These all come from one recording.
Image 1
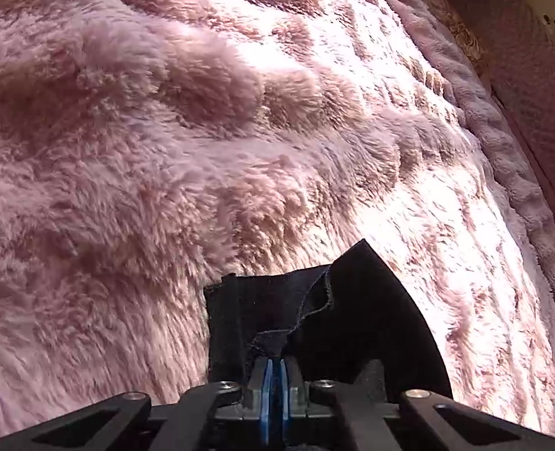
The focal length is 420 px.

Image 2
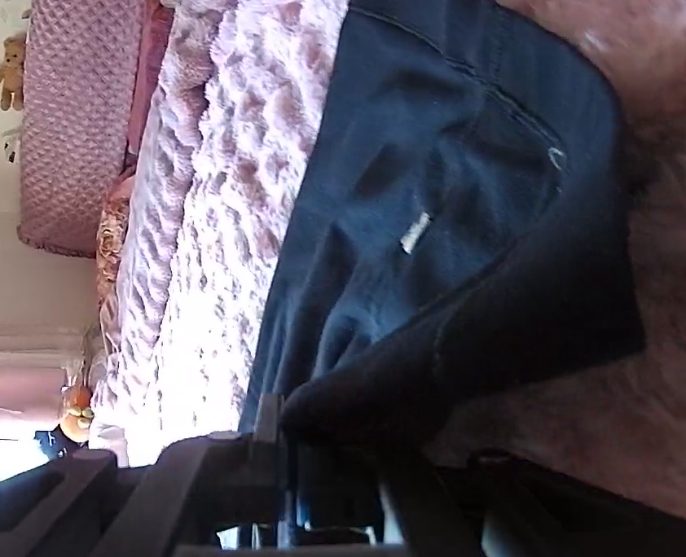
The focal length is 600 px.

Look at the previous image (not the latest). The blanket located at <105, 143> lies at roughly 0.129 m from the camera.
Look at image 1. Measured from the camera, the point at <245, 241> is 0.159 m away.
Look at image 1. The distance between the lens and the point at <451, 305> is 0.276 m.
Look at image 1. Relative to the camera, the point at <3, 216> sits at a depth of 0.098 m.
